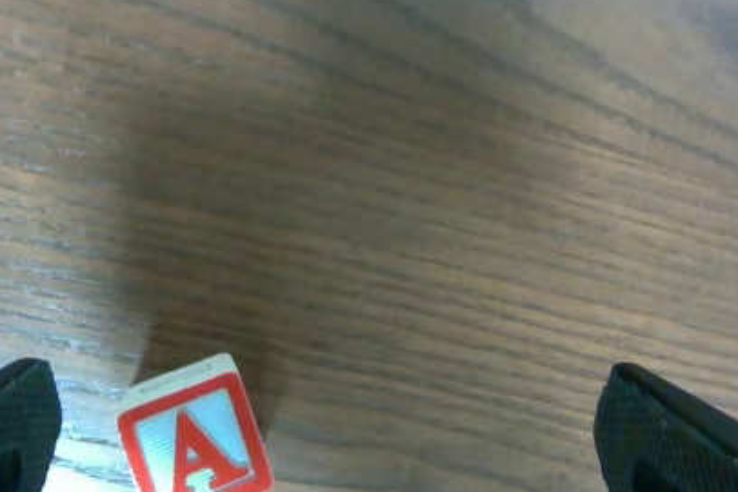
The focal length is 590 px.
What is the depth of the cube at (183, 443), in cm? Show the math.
Real size ≈ 3.0 cm
Edges: (128, 462), (255, 421)
Size in the image = √((255 - 128)² + (462 - 421)²) = 133 px
Depth = focal length × real size / size in the image = 590 × 3.0 / 133 = 13.3 cm
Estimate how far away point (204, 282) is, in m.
0.172
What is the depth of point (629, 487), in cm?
8.5
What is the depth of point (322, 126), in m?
0.187
